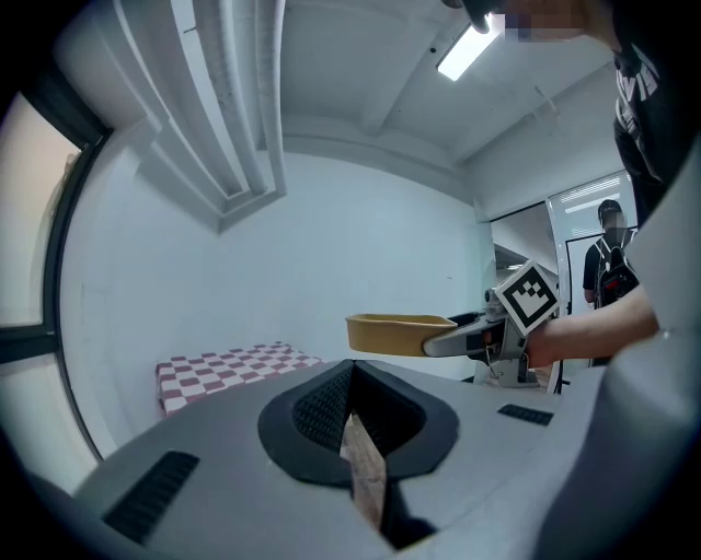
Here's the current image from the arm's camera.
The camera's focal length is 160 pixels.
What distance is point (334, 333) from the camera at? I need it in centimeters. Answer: It's 135.6 centimeters away.
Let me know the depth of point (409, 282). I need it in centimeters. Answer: Point (409, 282) sits about 159.9 centimeters away.
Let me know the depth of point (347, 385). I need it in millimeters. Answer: 95 millimeters from the camera.
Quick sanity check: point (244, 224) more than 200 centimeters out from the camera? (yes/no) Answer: no
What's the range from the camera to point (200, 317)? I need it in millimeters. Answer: Maybe 949 millimeters.
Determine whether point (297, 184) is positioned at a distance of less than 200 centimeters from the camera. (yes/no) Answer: yes
